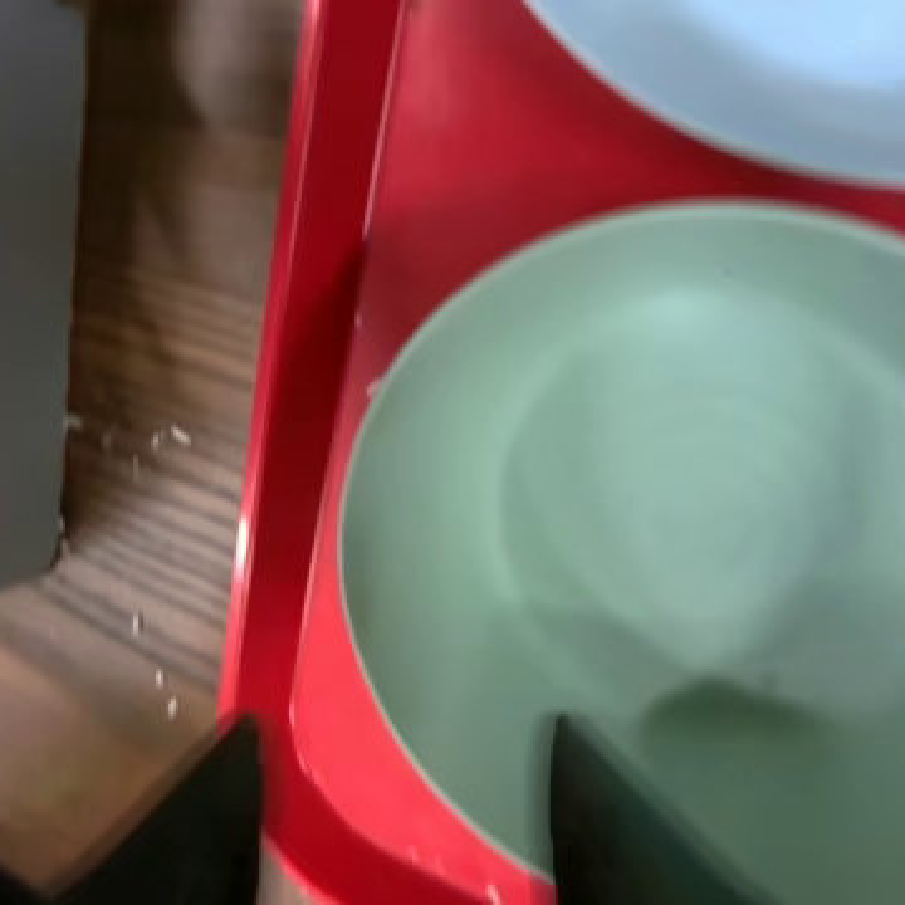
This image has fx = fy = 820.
The side-to-side move that centers the gripper on the red serving tray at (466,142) is 0.012m right.
For the fingertips to be even with the red serving tray, the arm must advance 0.112m.
As shown by the wrist cam, the gripper reaches the red serving tray in aim by moving up.
